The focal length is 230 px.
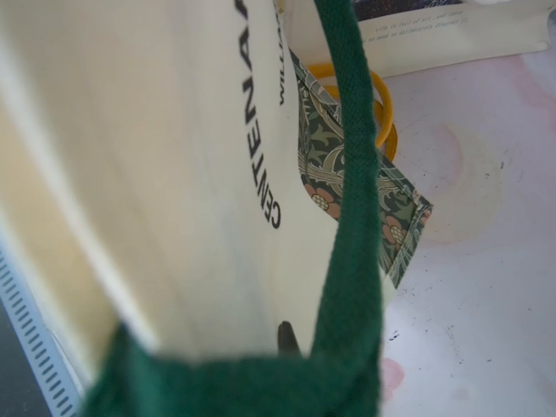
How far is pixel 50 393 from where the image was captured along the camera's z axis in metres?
0.294

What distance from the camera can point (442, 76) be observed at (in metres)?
0.333

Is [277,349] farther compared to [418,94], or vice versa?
[418,94]

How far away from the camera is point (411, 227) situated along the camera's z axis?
0.689ft

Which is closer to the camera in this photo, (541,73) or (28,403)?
(28,403)

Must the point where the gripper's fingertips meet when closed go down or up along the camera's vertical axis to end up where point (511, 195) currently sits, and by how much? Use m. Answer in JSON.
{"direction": "up", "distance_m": 0.065}

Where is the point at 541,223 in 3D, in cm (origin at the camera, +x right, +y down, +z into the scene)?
(32.0, 1.7, 30.4)

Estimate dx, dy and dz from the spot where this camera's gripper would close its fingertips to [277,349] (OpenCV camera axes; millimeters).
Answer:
(4, 7, 4)

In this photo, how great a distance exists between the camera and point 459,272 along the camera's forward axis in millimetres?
300

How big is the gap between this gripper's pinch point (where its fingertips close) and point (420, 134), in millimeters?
333

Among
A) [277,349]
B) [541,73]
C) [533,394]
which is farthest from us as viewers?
[541,73]

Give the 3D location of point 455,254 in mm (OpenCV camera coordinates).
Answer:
(218, 53, 303)

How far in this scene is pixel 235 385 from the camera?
57 mm

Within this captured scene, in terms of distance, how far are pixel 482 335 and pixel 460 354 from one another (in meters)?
0.033

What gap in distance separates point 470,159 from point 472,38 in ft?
0.532

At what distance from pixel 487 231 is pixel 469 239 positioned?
0.024 metres

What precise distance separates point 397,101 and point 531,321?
0.963 ft

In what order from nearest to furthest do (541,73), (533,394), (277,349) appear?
(277,349) → (533,394) → (541,73)

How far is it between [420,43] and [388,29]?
58 mm

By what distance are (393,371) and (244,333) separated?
0.954 feet

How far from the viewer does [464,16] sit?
309 millimetres

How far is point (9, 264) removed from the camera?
32.1 cm

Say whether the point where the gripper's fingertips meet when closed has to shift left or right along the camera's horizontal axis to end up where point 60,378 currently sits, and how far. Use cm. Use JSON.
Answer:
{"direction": "left", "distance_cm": 28.3}

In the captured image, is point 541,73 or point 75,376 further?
point 541,73

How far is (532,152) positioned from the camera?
31.6 cm

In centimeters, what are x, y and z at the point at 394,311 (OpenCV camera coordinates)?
(14.1, 11.8, 29.6)

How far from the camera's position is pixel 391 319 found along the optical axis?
11.62 inches
